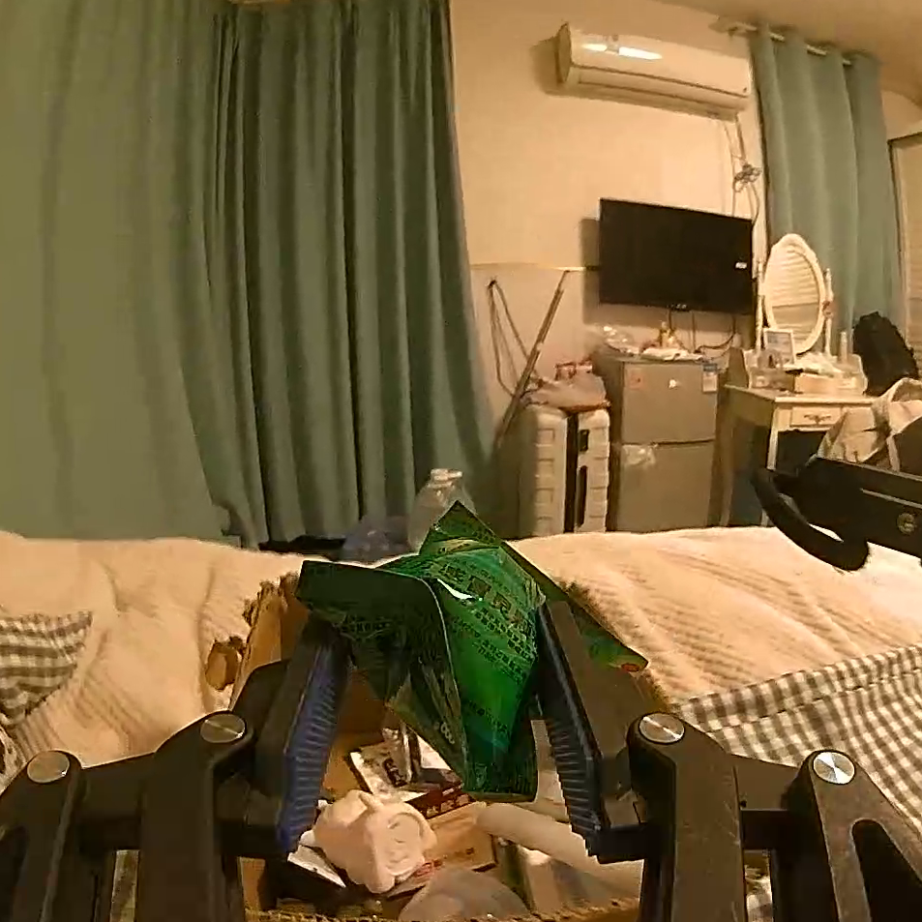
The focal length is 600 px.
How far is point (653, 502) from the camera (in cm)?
210.5
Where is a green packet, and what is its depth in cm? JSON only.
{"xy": [441, 625], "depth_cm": 10.1}
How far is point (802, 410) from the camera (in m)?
1.987
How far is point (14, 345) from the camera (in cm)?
83.0
